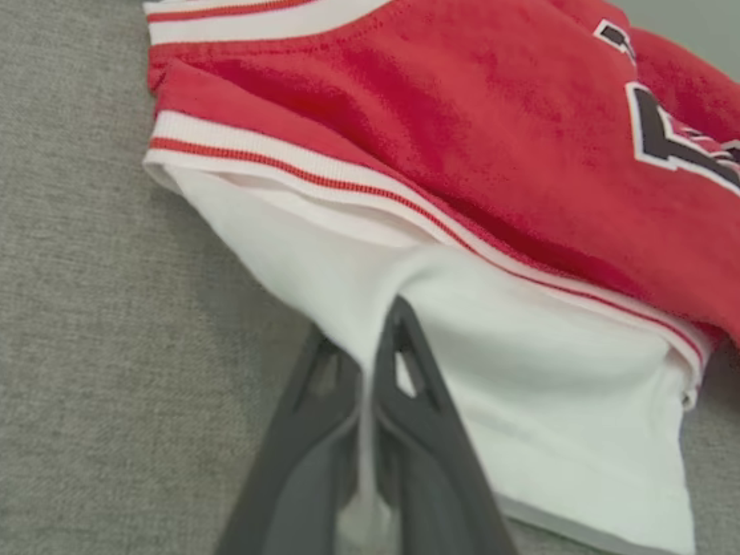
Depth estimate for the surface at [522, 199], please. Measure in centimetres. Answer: roughly 17.9 cm
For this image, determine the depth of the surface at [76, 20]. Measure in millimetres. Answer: roughly 199 mm
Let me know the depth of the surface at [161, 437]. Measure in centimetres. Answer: roughly 13.3 cm
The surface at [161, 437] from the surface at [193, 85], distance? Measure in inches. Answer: roughly 3.8 in
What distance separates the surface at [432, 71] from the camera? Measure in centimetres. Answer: roughly 19.0 cm
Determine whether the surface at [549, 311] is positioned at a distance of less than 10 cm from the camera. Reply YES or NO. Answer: NO
